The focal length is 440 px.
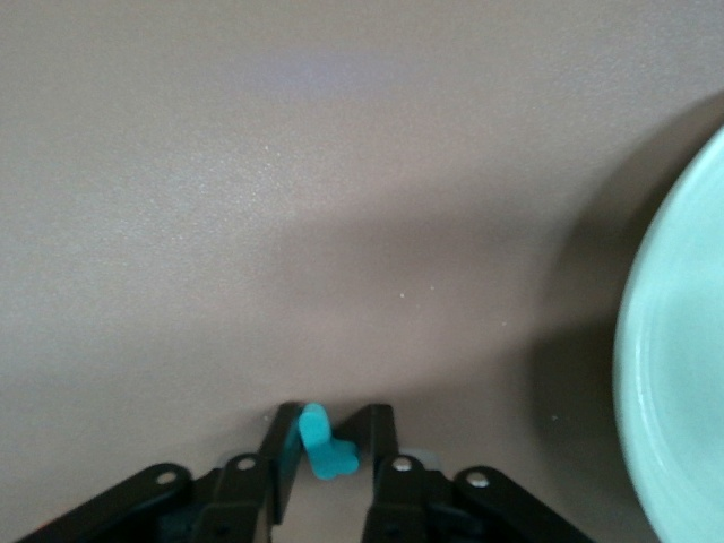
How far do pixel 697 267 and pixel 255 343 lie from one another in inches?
5.82

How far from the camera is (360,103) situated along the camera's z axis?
144mm

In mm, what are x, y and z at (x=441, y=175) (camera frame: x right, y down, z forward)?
(25, -32, 145)

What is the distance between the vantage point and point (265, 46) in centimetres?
14.3

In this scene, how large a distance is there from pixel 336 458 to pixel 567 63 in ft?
0.494

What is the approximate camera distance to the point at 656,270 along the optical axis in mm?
123

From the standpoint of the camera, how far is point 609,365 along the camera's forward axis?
5.86 inches

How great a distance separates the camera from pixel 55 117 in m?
0.148

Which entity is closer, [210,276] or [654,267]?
[654,267]

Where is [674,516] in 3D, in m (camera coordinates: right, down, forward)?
(0.094, 0.074, 0.132)

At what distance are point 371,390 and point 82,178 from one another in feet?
0.410

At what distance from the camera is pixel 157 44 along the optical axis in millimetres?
144

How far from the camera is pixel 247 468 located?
0.116 metres

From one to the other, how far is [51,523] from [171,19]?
0.146 metres

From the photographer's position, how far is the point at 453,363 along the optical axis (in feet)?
0.499

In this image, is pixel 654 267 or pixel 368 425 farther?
pixel 368 425

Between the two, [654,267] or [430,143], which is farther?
[430,143]

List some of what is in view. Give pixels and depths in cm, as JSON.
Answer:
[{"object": "small teal letter", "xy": [321, 444], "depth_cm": 14.9}]
